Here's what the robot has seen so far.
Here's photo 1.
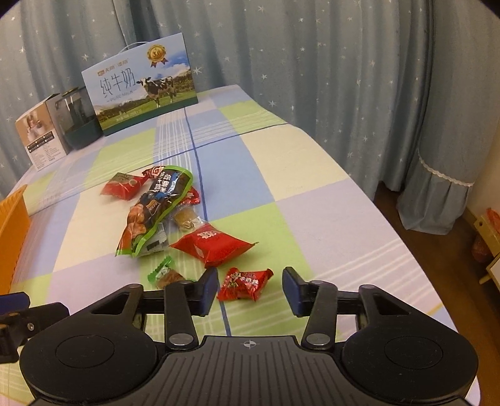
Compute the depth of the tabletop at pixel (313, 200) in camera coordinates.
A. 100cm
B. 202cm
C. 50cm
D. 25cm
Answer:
D. 25cm
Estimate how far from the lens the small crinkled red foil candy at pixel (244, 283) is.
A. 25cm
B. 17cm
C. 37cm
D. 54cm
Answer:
B. 17cm
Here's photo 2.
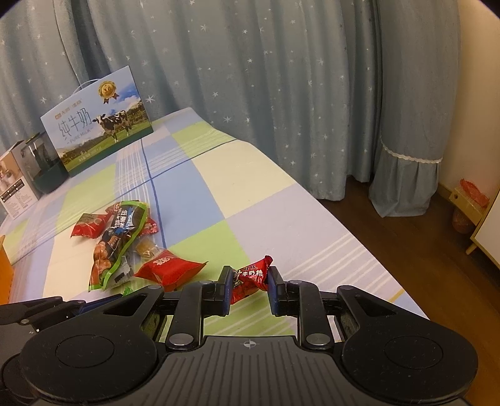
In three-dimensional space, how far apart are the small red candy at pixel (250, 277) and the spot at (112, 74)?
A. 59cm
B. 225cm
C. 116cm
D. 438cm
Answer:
A. 59cm
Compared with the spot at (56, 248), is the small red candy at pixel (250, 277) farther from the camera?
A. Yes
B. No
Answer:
B. No
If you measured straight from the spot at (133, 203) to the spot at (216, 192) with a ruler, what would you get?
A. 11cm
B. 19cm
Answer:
A. 11cm
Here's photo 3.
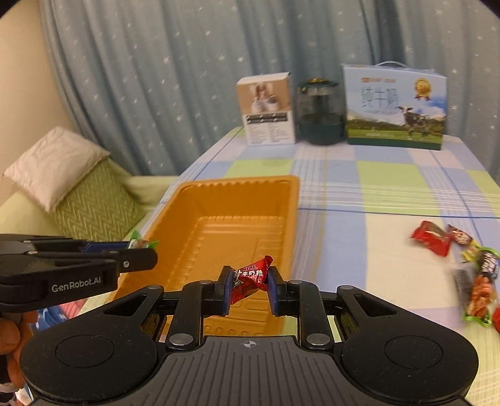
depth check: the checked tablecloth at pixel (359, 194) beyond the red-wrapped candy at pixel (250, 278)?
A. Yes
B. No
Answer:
A. Yes
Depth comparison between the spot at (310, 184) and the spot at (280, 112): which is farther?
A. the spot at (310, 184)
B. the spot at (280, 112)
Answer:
B. the spot at (280, 112)
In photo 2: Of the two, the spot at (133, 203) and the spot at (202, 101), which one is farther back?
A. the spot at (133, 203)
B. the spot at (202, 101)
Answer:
B. the spot at (202, 101)
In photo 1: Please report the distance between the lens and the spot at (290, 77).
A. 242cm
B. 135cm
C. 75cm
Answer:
C. 75cm
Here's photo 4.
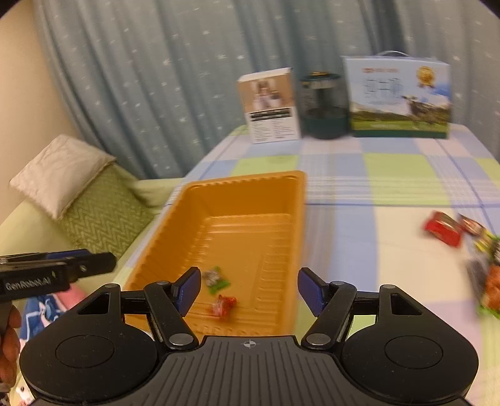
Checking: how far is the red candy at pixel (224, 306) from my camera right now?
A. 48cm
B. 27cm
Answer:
B. 27cm
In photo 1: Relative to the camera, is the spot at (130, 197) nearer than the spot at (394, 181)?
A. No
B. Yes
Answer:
B. Yes
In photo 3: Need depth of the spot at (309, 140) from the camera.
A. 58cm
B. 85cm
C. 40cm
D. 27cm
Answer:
A. 58cm
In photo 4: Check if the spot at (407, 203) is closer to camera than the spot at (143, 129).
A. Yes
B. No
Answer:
A. Yes
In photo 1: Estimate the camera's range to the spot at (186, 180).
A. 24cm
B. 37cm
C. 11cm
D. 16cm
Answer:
A. 24cm
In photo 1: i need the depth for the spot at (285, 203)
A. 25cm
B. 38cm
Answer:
A. 25cm
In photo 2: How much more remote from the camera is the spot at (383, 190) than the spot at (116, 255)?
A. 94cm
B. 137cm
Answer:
A. 94cm
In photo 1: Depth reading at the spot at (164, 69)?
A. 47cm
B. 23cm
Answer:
A. 47cm
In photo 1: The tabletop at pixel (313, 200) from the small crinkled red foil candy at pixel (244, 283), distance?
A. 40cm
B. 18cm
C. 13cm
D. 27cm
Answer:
C. 13cm
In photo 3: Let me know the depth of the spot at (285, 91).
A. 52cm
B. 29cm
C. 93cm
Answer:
A. 52cm
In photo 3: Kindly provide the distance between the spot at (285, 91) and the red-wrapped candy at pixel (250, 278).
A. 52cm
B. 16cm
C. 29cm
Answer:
A. 52cm
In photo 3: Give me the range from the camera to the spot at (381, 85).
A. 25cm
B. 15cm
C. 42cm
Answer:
C. 42cm
